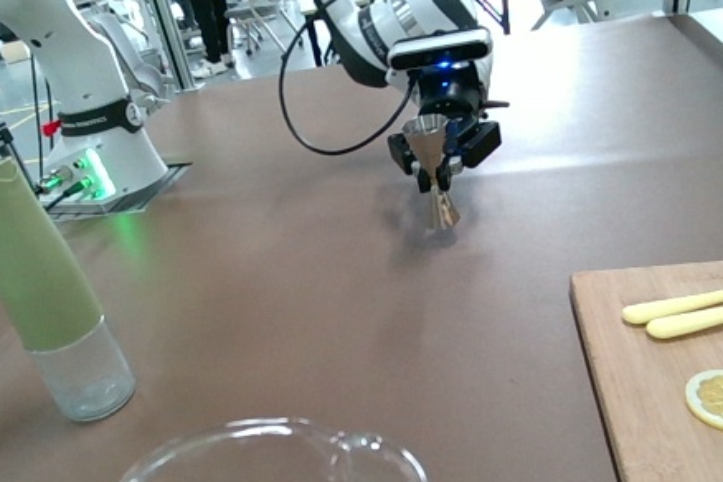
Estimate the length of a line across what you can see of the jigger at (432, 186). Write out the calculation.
Physical size ≈ 13.2 cm
Opposite edges: (423, 116), (438, 227)
Size in pixels = sqrt((438 - 423)^2 + (227 - 116)^2) = 112 px
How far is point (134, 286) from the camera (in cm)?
78.7
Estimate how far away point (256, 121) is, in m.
1.29
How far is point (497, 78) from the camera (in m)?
1.22
